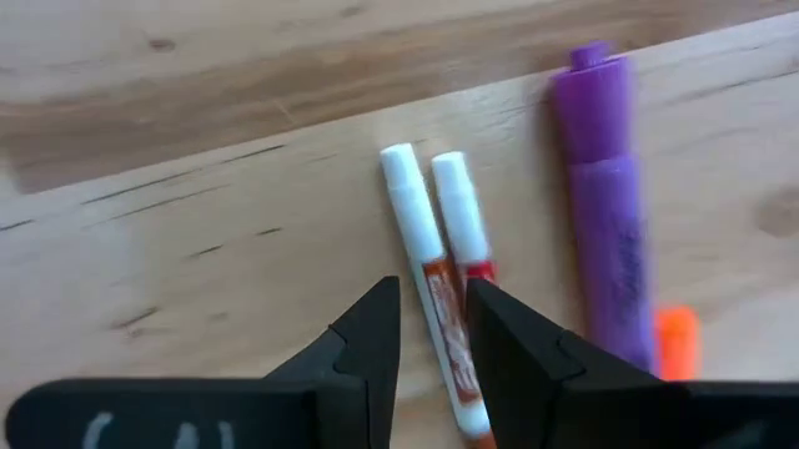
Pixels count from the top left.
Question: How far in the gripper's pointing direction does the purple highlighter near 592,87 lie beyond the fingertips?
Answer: About 1.4 centimeters

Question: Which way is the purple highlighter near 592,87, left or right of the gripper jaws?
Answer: Right

